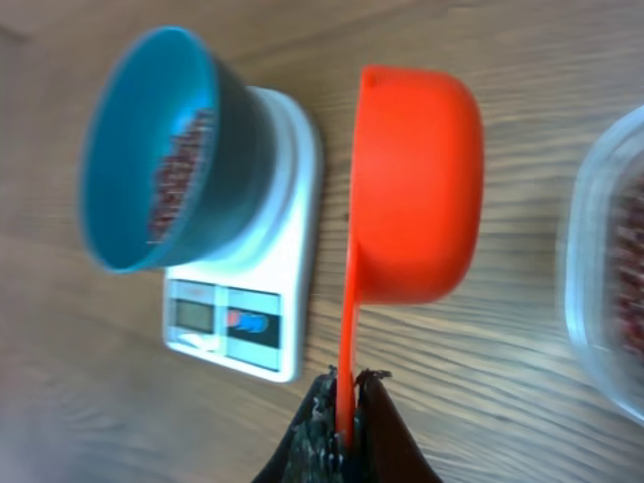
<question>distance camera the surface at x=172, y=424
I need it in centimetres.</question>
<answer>approximately 40.6 cm</answer>
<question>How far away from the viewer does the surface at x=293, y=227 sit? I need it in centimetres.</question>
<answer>approximately 31.3 cm</answer>
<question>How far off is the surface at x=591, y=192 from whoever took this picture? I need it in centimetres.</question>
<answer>approximately 14.7 cm</answer>
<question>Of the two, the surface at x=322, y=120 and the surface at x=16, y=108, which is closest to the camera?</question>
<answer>the surface at x=322, y=120</answer>
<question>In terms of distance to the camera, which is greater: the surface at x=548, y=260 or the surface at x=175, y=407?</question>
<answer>the surface at x=175, y=407</answer>
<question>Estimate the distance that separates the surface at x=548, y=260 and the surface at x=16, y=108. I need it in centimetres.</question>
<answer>approximately 97.8 cm</answer>
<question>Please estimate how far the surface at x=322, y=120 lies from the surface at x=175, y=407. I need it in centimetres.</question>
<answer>approximately 28.7 cm</answer>
